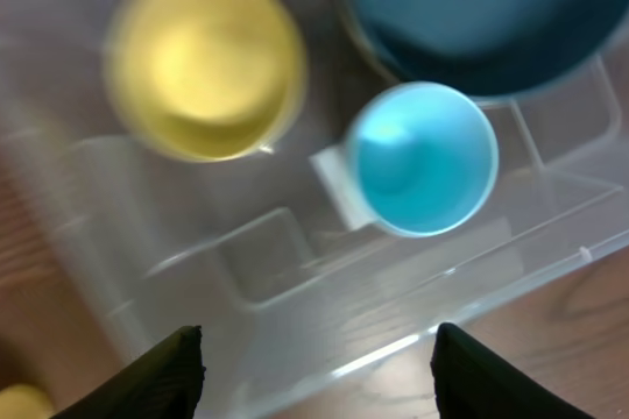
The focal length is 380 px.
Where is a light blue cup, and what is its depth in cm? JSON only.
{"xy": [421, 135], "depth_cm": 26.2}
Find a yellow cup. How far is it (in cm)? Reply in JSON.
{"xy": [206, 73], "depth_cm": 28.5}
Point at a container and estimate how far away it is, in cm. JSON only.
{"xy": [214, 246], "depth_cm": 32.8}
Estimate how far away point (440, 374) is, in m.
0.07
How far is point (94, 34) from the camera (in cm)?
30.6
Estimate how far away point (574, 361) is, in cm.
33.7
